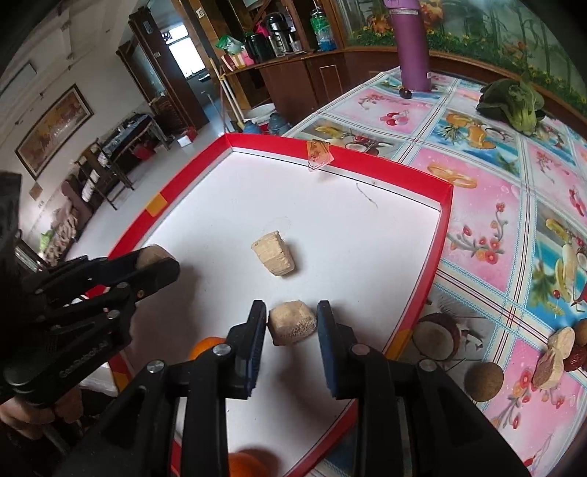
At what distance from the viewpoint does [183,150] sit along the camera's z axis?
8.466 ft

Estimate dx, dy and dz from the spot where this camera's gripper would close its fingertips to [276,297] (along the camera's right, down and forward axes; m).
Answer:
(-0.011, -0.004, 0.017)

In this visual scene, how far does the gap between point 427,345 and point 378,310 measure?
0.039 meters

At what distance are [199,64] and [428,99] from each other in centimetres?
524.7

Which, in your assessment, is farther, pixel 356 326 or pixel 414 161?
pixel 414 161

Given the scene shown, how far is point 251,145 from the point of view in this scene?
24.4 cm

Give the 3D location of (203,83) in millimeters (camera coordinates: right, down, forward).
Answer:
(-1642, -3087, 3185)

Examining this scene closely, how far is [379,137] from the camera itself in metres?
0.232

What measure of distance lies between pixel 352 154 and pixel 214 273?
0.487ft

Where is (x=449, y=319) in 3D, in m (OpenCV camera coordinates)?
(0.098, 0.044, 0.109)

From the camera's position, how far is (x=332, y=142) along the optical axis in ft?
0.789

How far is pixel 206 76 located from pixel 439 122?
4.531m

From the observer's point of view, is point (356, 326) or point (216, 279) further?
point (216, 279)

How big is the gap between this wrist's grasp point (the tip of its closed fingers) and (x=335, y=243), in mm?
58

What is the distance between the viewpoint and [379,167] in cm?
16.4

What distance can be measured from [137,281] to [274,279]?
9.2 cm

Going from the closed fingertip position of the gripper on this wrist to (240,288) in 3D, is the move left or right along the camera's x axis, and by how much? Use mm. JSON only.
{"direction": "left", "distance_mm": 37}

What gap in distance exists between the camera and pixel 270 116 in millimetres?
1399

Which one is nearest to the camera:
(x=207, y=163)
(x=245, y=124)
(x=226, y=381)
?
(x=226, y=381)

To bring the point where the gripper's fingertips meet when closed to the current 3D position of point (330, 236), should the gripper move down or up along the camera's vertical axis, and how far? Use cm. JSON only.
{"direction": "up", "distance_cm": 4.5}

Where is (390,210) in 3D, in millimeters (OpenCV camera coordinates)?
(77, -30, 163)

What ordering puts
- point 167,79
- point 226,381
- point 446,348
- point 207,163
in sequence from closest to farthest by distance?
point 226,381 < point 446,348 < point 207,163 < point 167,79

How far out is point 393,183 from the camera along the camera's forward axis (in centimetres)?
16.6

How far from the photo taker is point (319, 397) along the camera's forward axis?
0.343 feet

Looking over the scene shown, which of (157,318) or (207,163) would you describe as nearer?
(157,318)

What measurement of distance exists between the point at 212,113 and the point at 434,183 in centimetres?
391.1

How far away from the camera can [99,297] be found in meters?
0.089
